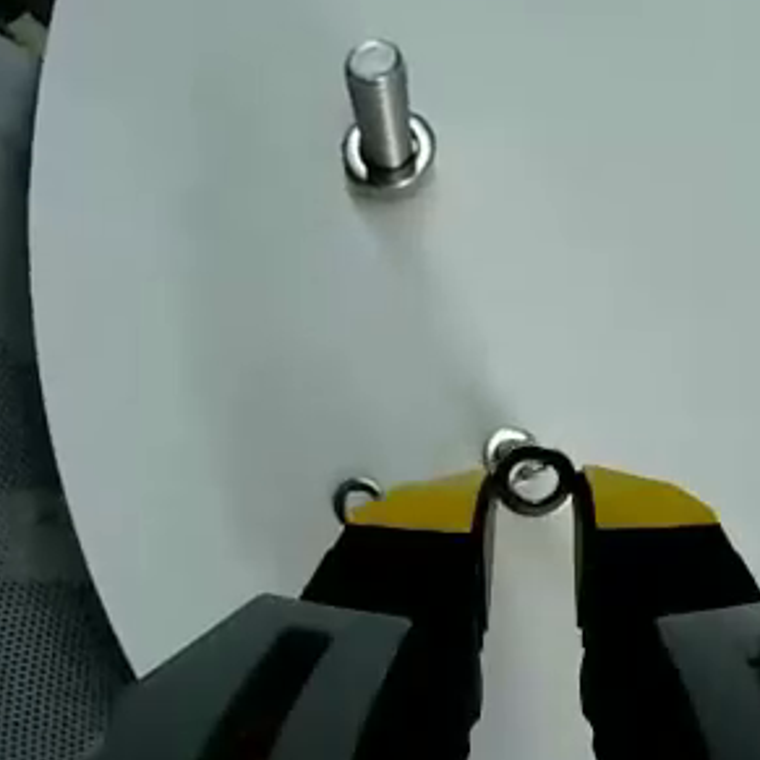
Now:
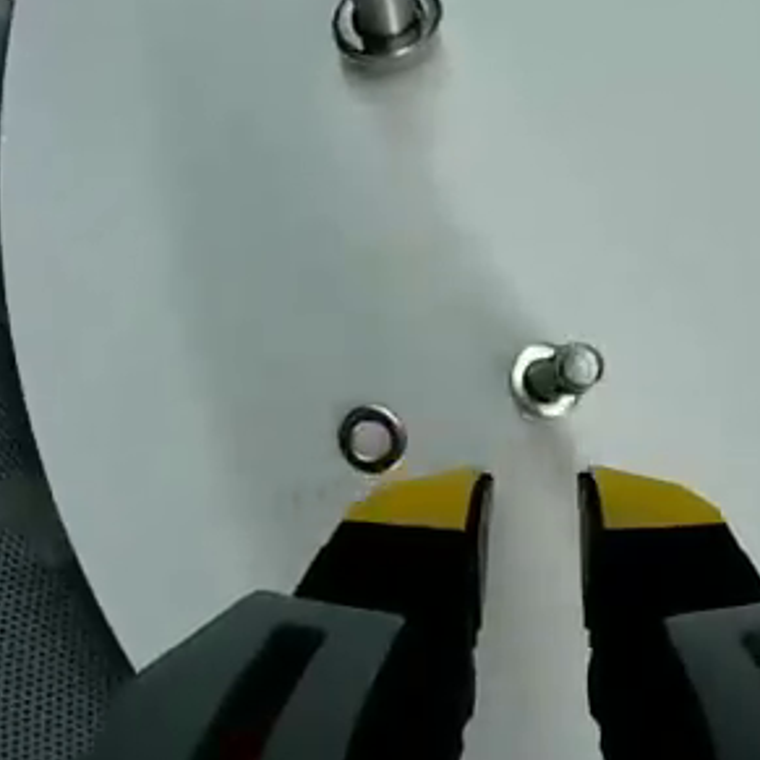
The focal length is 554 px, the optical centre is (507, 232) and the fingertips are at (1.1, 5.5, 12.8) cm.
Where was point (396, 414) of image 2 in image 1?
[383, 484]
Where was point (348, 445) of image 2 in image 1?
[341, 508]
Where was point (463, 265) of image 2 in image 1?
[454, 366]
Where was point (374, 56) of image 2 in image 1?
[377, 185]
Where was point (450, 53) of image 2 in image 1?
[444, 180]
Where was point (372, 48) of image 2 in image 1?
[375, 177]
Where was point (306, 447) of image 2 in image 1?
[304, 507]
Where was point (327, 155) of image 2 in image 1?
[334, 267]
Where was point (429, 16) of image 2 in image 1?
[426, 149]
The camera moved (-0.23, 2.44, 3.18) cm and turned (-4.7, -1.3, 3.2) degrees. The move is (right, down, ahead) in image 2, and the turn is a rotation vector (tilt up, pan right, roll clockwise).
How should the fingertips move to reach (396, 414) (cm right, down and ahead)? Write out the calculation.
Same point in image 1: (383, 484)
Lens distortion: too large to triangulate
Estimated depth ≈ 14.9 cm
Right of the camera ≈ -3.2 cm
Down from the camera ≈ 5.2 cm
Offset = (right, down, depth) - fingertips = (-3.2, 5.2, 14.9) - (1.1, 5.5, 12.8) = (-4.3, -0.3, 2.1) cm
Would closing now pinch that exact spot? no
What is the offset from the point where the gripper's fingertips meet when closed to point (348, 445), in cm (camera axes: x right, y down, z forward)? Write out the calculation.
Same point in image 1: (341, 508)
Lens distortion: too large to triangulate
Estimated depth ≈ 14.5 cm
Right of the camera ≈ -4.5 cm
Down from the camera ≈ 6.1 cm
Offset = (right, down, depth) - fingertips = (-4.5, 6.1, 14.5) - (1.1, 5.5, 12.8) = (-5.6, 0.6, 1.7) cm
Would closing now pinch that exact spot? no
